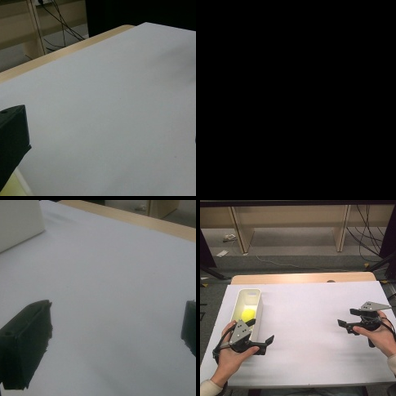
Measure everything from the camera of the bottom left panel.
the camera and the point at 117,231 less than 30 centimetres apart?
No.
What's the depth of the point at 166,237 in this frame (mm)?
The point at 166,237 sits about 356 millimetres away.
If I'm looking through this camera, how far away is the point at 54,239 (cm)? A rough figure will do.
That's 39 centimetres.
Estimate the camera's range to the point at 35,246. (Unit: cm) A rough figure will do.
Roughly 38 centimetres.
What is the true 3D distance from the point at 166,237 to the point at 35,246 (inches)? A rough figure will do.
roughly 11 inches
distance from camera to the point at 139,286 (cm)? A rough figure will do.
27 centimetres.
